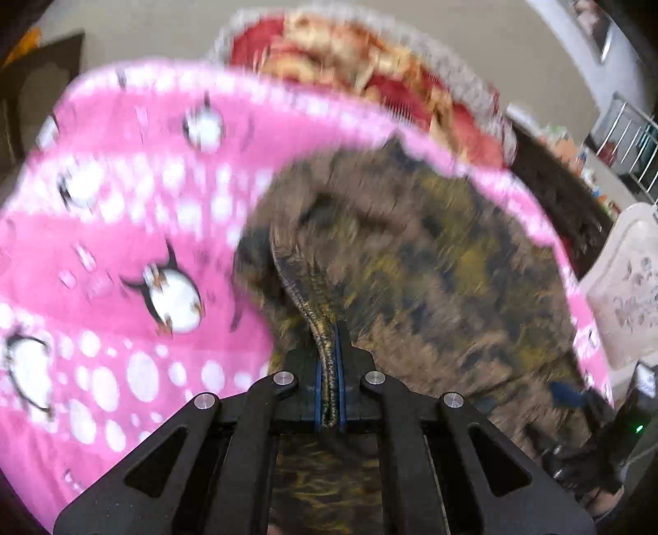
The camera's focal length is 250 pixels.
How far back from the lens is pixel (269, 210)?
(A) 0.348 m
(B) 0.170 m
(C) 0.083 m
(B) 0.170 m
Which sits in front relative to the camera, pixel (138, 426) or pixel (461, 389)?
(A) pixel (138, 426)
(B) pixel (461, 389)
(A) pixel (138, 426)
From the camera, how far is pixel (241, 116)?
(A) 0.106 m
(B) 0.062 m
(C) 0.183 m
(C) 0.183 m
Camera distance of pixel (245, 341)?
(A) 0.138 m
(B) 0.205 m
(A) 0.138 m
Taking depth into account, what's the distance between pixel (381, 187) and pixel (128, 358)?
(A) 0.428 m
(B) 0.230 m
(B) 0.230 m
